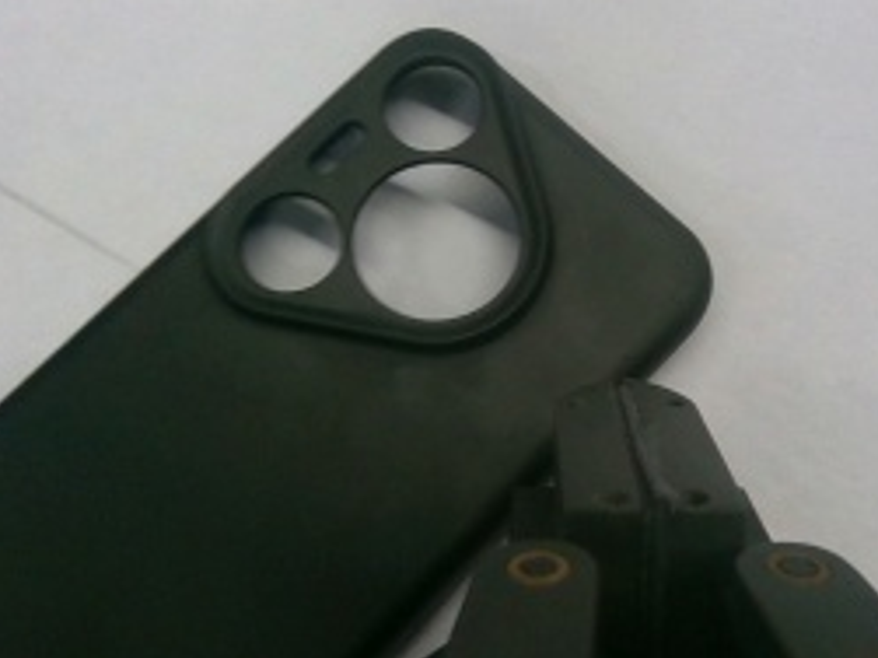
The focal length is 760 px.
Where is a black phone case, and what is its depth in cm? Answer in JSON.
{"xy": [201, 519], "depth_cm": 12.8}
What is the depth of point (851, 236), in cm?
14.7
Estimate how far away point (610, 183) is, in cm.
13.9
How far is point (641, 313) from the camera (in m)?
0.135
